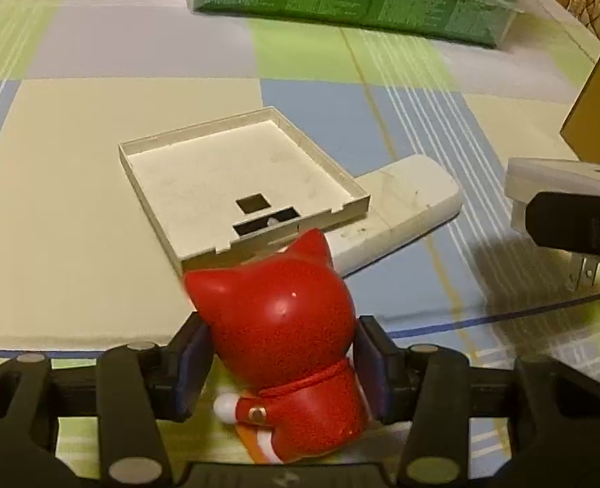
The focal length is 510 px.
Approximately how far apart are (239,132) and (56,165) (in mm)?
96

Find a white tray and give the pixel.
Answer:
(230,186)

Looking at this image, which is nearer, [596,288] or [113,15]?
[596,288]

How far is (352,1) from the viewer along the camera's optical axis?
0.342 m

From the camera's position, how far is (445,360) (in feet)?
0.326

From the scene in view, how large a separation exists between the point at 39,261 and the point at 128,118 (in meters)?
0.098

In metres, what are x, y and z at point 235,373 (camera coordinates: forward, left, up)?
(0.142, 0.018, -0.037)

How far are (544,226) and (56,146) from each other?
22.0 cm

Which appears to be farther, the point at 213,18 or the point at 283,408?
the point at 213,18

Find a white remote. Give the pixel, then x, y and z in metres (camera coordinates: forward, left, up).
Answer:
[407,206], at (0.232, -0.050, 0.017)

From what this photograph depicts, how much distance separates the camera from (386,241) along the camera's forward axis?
22.3 centimetres

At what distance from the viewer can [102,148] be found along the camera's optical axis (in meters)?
0.237

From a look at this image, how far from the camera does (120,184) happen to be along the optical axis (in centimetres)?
22.5

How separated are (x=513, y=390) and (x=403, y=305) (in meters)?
0.123

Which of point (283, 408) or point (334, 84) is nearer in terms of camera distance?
point (283, 408)

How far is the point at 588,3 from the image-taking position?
53.8 cm

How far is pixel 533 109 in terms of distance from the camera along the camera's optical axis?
0.349 metres

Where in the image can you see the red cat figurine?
(277, 335)

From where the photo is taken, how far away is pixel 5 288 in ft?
0.590

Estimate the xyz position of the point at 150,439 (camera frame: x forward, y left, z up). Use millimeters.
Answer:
(70, 22, -30)
